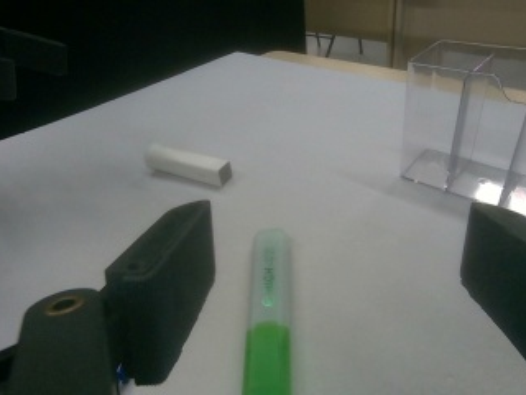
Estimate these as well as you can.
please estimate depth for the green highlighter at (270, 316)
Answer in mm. It's about 202 mm away.
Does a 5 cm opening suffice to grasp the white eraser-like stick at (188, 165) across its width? Yes
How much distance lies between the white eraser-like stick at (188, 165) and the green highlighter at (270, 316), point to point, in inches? Best guess: 7.2 in.
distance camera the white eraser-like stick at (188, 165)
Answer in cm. It's 33.0 cm away.
